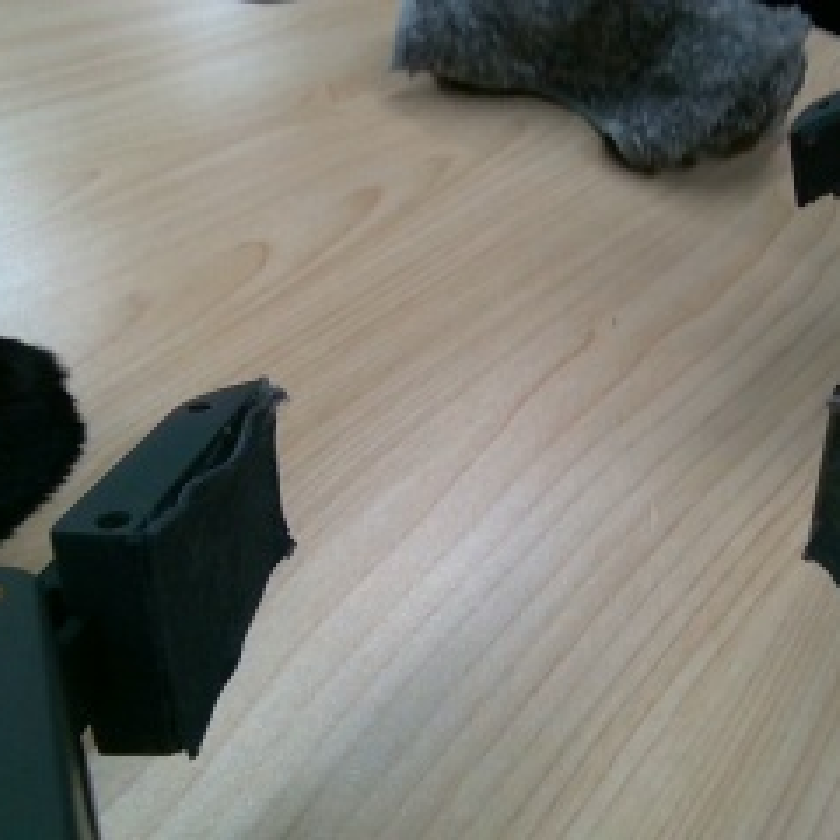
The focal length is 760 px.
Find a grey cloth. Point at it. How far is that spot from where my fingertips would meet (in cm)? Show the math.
Where the fingertips would meet: pixel (540, 433), depth ≈ 11.2 cm
Grey cloth: pixel (680, 71), depth ≈ 28.6 cm
Ahead = object depth − fingertip depth = 28.6 − 11.2 = 17.4 cm
Right of the fingertips ≈ 6.9 cm
Down from the fingertips ≈ -13.4 cm
Straight-line distance = √(ahead² + right² + down²) = √(17.4² + 6.9² + (-13.4)²) = 23.0 cm
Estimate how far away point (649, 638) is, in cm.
16.7
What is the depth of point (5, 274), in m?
0.210
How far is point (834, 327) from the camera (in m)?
0.252
